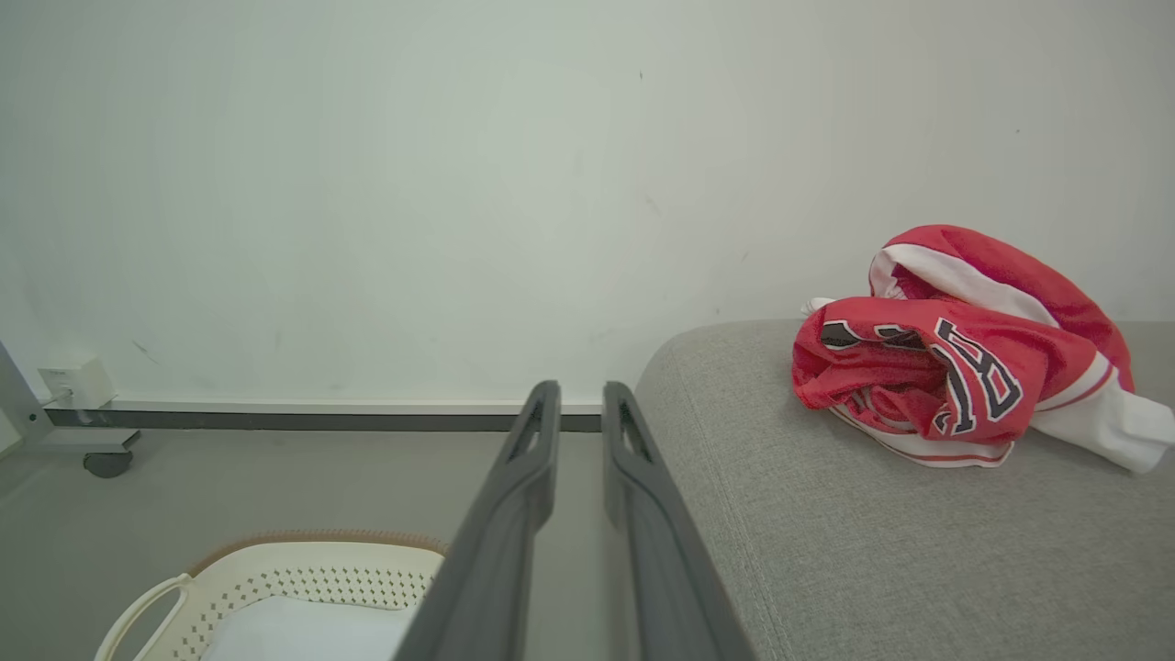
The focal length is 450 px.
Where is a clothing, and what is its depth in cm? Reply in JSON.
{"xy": [955, 366], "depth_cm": 23.7}
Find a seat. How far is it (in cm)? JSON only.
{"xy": [873, 551], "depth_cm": 23.8}
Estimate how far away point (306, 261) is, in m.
0.71
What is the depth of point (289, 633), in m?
0.48
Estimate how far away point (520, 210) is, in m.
0.67
